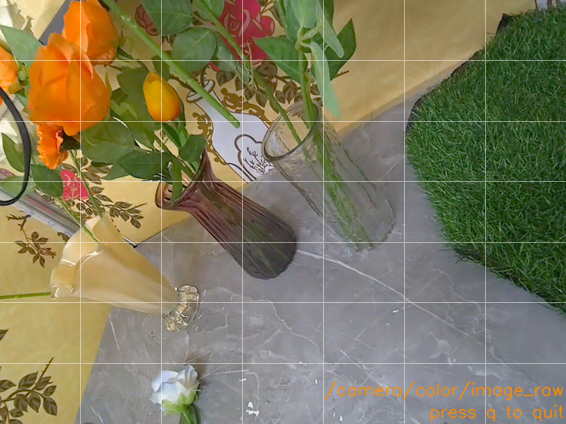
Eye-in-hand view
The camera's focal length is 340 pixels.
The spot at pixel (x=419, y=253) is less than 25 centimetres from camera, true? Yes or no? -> No
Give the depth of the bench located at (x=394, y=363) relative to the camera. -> 37.7 centimetres
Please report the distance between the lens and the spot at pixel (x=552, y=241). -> 33.4 centimetres
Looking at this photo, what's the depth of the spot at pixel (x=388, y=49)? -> 59.3 centimetres
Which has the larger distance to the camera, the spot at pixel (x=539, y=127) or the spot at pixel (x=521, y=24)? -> The spot at pixel (x=521, y=24)
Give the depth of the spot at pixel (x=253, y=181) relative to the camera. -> 73.8 centimetres
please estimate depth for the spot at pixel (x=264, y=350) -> 48.5 centimetres
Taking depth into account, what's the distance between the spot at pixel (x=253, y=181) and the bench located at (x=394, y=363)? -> 46.0 centimetres
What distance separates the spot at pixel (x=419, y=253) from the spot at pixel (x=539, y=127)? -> 16.9 centimetres
